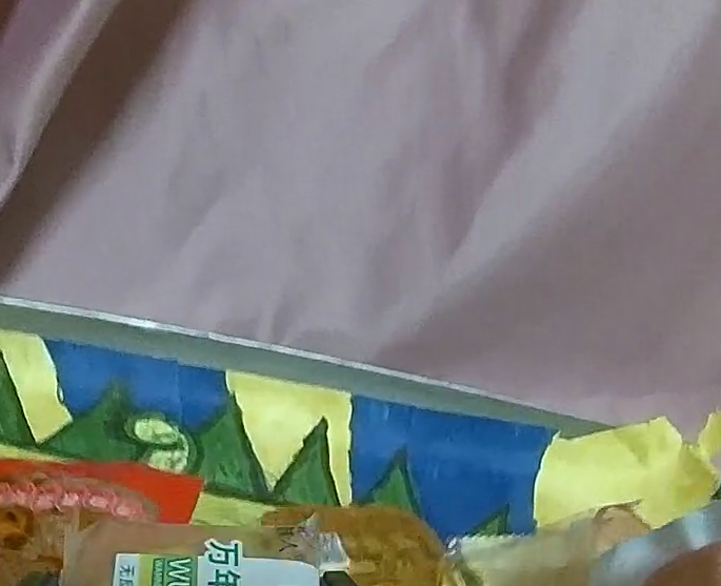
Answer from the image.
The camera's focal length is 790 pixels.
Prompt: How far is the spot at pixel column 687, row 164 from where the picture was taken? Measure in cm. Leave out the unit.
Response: 40.5

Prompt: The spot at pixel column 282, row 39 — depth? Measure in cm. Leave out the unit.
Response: 38.1

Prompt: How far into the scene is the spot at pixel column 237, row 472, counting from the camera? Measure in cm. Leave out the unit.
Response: 28.7

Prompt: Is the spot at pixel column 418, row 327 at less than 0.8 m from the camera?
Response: Yes.

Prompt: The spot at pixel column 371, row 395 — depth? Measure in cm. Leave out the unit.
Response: 33.0

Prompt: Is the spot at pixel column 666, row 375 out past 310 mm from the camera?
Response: Yes.

